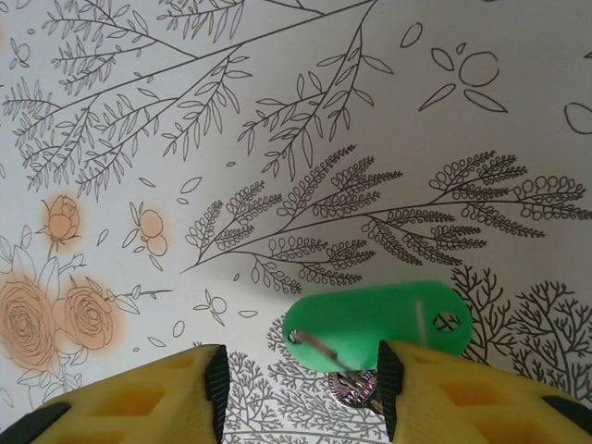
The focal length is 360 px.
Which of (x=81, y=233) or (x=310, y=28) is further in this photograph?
(x=81, y=233)

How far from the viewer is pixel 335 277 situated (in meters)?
0.10

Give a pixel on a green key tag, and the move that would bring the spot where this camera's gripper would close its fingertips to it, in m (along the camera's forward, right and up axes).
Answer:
[370, 319], offset (0.001, 0.018, 0.010)

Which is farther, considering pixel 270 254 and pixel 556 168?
pixel 270 254

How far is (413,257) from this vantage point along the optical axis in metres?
0.09

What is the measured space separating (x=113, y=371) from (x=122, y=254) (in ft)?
0.16

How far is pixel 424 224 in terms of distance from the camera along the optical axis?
9.1 cm

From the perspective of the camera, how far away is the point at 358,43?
91 millimetres

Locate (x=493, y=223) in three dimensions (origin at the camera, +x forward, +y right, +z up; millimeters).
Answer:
(85, 46, 0)

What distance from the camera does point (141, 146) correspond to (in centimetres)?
12.1

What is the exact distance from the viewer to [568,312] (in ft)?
0.27

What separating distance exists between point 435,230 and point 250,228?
53 millimetres

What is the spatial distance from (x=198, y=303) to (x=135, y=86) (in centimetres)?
7.5

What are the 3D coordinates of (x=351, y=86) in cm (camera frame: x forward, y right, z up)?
(9.3, 1.4, 3.5)

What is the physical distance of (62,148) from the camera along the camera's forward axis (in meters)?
0.14

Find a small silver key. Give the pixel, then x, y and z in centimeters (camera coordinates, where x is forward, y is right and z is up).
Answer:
[354,387], at (10.3, 1.6, -4.8)

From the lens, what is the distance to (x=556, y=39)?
7.6 cm

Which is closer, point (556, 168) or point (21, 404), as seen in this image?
point (556, 168)

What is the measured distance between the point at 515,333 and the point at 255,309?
0.07 m
